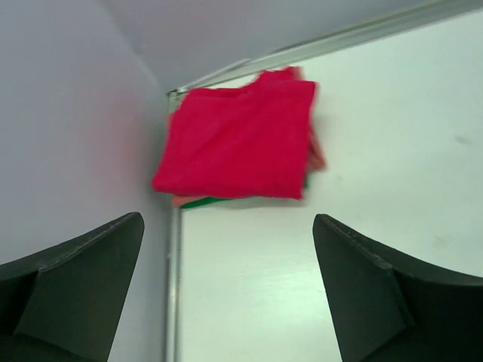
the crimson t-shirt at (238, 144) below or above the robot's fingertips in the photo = above
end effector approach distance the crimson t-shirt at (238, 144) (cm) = 27.5
